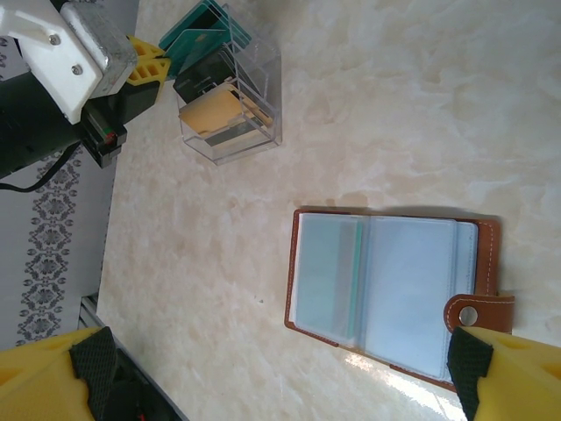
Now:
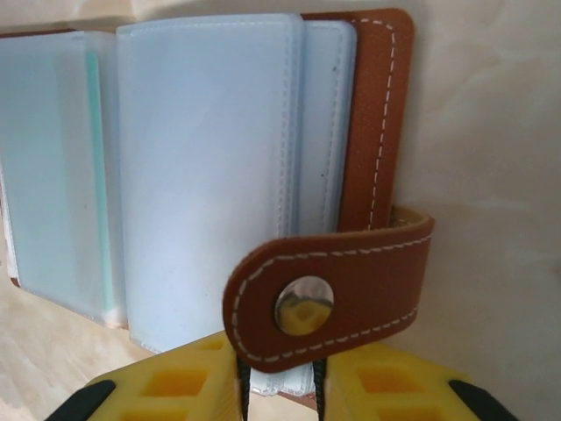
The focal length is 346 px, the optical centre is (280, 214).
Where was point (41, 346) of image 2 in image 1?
[276, 350]
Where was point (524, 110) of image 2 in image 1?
[526, 262]
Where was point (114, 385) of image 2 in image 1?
on the gripper
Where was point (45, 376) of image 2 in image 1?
[272, 369]
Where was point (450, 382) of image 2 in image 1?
on the gripper
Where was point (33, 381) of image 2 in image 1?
[264, 372]
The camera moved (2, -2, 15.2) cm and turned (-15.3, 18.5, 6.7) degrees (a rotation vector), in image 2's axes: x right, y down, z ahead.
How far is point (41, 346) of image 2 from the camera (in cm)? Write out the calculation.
In image 1: (276, 350)
Lens distortion: small
Corrected for the turn = (276, 350) rotated by (15.3, -18.5, -6.7) degrees = (174, 261)
Shift in x = 174 - 41 = 133 px
Pixels from centre = 174 - 280 = -106 px
Depth = (focal length · move right - pixels from centre · move ahead) / shift = (346 · 2 - (-106) · 15.2) / 133 = (692 - (-1611.2)) / 133 = 2303.2 / 133 = 17.3 cm
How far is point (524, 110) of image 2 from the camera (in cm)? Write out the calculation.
In image 1: (526, 262)
Lens distortion: small
Corrected for the turn = (526, 262) rotated by (15.3, -18.5, -6.7) degrees = (384, 149)
Shift in x = 384 - 524 = -140 px
Pixels from centre = 384 - 280 = 104 px
Depth = (focal length · move right - pixels from centre · move ahead) / shift = (346 · 2 - 104 · 15.2) / (-140) = (692 - 1580.8) / (-140) = -888.8 / (-140) = 6.3 cm
